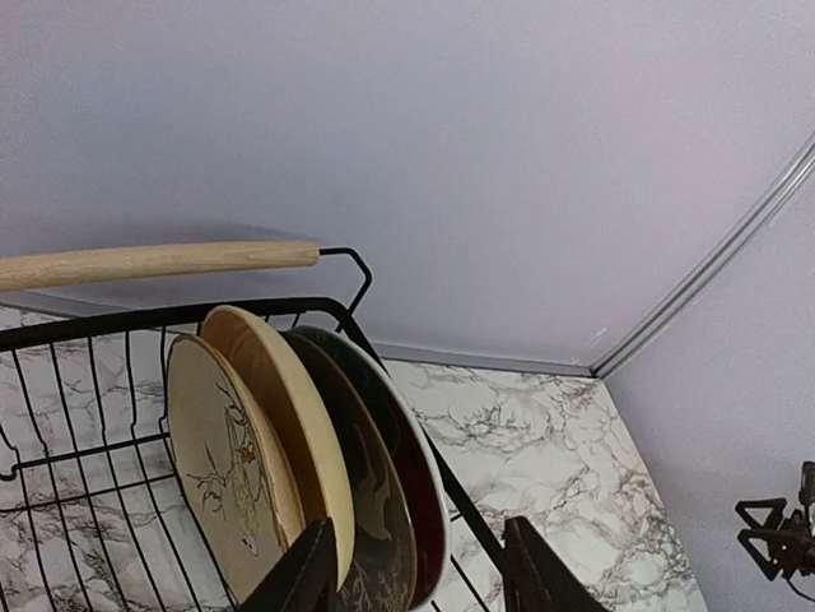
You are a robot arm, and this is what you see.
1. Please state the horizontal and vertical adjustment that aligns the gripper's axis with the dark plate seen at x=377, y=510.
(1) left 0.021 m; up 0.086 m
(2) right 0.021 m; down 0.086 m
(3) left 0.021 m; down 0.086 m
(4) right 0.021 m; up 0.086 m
3
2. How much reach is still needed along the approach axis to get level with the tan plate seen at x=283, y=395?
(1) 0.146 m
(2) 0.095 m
2
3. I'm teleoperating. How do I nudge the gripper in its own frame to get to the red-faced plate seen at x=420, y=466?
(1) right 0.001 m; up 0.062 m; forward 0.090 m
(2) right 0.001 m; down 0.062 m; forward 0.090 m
2
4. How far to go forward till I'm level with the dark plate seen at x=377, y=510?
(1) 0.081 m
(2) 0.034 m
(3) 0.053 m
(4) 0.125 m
1
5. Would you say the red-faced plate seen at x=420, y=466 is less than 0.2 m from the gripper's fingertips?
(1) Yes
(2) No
1
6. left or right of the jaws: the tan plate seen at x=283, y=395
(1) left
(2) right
1
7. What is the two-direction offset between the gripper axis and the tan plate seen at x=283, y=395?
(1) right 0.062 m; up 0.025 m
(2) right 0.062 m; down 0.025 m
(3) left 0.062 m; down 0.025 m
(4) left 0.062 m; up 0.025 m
3
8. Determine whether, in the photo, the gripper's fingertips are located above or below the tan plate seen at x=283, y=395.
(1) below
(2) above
1
